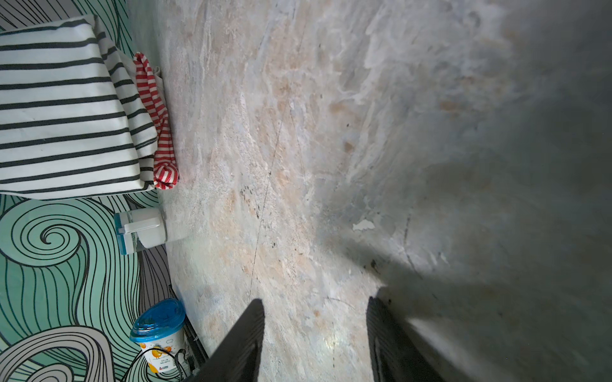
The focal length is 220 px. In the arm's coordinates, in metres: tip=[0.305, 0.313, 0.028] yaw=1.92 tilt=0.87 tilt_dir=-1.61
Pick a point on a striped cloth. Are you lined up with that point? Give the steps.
Striped cloth: at (79, 134)
Where the gripper would land if lowered straight down: (343, 288)
Error right in the image ≈ -0.321 m
Error up in the image ≈ 0.081 m
Image right, in the arm's axes = (cos(yaw), sin(yaw)) = (cos(1.92), sin(1.92)) = (-0.342, 0.940)
Image up, in the arm's axes = (-sin(yaw), cos(yaw)) = (-0.940, -0.342)
Move = error right × image right + error up × image up = -0.321 × (-0.342, 0.940) + 0.081 × (-0.940, -0.342) = (0.034, -0.329) m
Target = tip + move = (0.305, 0.313) + (0.034, -0.329) = (0.339, -0.016) m
Length of the move = √(0.034² + (-0.329)²) = 0.331 m
Lined up (within 0.02 m)? 0.331 ≥ 0.02, so no
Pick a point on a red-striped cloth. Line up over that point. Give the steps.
Red-striped cloth: at (164, 162)
Where the gripper would land if lowered straight down: (343, 288)
Error right in the image ≈ -0.320 m
Error up in the image ≈ 0.046 m
Image right, in the arm's axes = (cos(yaw), sin(yaw)) = (cos(1.92), sin(1.92)) = (-0.342, 0.940)
Image up, in the arm's axes = (-sin(yaw), cos(yaw)) = (-0.940, -0.342)
Move = error right × image right + error up × image up = -0.320 × (-0.342, 0.940) + 0.046 × (-0.940, -0.342) = (0.066, -0.317) m
Target = tip + move = (0.305, 0.313) + (0.066, -0.317) = (0.371, -0.004) m
Length of the move = √(0.066² + (-0.317)²) = 0.324 m
Lined up already (within 0.02 m)? 0.324 ≥ 0.02, so no
